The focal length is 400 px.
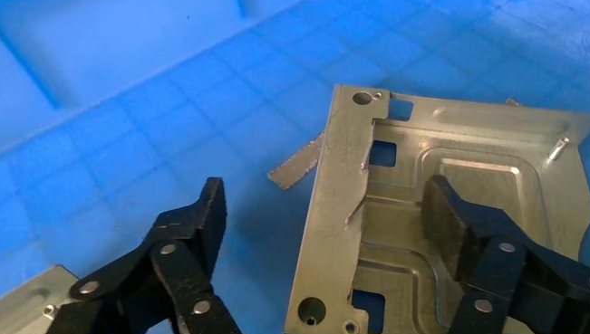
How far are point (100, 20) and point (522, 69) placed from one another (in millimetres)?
255

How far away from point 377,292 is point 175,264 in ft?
0.283

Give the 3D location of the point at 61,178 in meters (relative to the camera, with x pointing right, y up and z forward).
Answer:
(-0.130, -0.007, 0.218)

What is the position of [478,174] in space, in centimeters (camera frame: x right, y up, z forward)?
(8.8, -0.3, 18.8)

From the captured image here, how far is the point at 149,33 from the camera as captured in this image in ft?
0.823

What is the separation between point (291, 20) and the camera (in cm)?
29.7

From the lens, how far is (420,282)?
15.8 cm

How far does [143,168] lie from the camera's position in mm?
217

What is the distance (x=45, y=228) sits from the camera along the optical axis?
0.198 m

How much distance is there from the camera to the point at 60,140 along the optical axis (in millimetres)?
238

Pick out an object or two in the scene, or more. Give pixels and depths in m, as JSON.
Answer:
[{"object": "sheet-metal pan", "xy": [398, 225], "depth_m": 0.174}]

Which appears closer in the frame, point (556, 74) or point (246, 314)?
point (246, 314)

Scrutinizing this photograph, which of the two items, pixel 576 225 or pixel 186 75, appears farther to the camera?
pixel 186 75

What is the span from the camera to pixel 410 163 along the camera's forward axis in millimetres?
192

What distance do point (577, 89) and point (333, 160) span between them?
6.55 inches

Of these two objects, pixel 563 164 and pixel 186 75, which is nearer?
pixel 563 164

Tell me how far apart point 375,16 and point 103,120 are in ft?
0.663

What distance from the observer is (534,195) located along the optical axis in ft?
0.583
